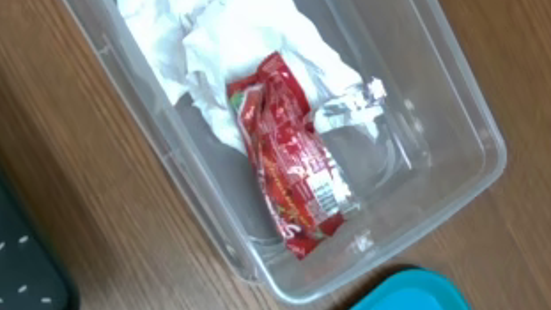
<question>length the red wrapper please
Measure in centimeters.</question>
<answer>Around 12.3 cm long.</answer>
<question>Would you mind estimating how wide the red wrapper is (centimeters)?</question>
<answer>About 4.9 cm, judging by the image.</answer>
<question>Say the depth of the red wrapper. Measure in centimeters.</question>
<answer>It's roughly 39.7 cm from the lens.</answer>
